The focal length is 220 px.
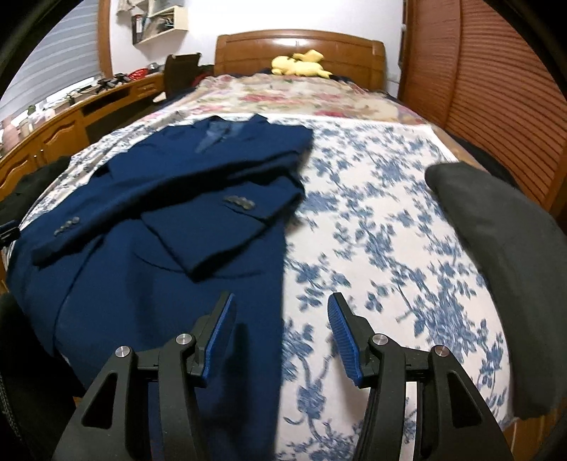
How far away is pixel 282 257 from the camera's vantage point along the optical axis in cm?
19.0

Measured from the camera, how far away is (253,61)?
1.362 m

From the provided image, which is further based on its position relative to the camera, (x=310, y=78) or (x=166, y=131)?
(x=310, y=78)

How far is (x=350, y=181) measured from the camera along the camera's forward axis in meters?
0.338

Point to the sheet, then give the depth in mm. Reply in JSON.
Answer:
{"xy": [383, 227], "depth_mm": 244}

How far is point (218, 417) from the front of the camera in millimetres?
94

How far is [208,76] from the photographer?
137.8cm

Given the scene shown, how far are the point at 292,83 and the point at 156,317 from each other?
5.070 feet

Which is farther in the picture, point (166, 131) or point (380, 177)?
point (166, 131)

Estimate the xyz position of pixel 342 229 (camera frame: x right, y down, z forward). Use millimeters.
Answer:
(65, -14, 238)

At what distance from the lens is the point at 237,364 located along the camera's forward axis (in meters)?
0.122

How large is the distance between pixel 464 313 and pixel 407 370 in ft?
0.486

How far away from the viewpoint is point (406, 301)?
166mm

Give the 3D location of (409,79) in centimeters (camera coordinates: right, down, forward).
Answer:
(87.1, -112.1, 101.0)

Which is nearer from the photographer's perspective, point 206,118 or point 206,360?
point 206,360

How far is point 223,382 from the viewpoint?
11.2cm

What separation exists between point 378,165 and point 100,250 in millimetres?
464

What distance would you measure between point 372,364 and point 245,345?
0.092 meters

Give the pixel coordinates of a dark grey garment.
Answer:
(503, 255)
